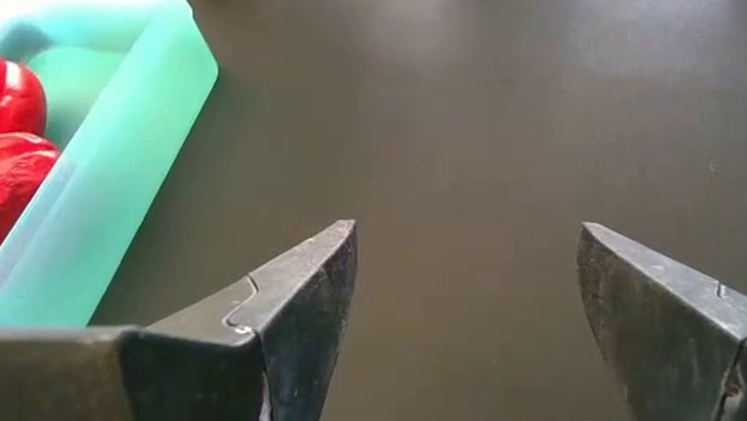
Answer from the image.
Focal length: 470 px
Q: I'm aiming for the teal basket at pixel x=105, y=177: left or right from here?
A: Left
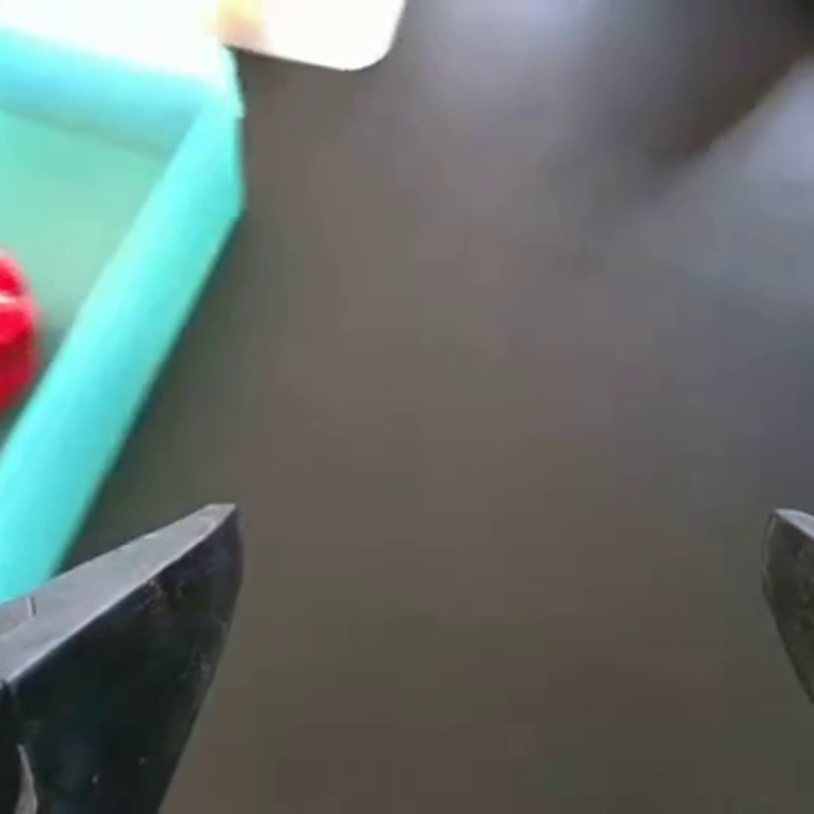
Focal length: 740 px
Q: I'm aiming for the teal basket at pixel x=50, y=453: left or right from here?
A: Left
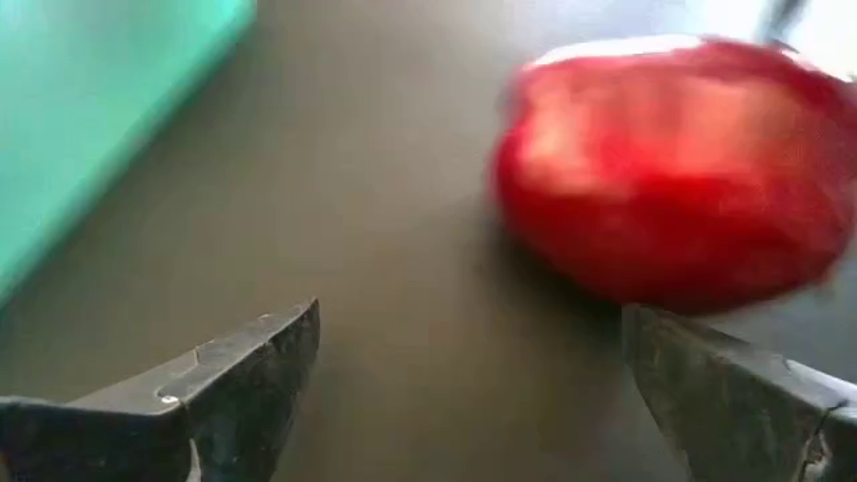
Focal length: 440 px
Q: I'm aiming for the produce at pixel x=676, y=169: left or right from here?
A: Right
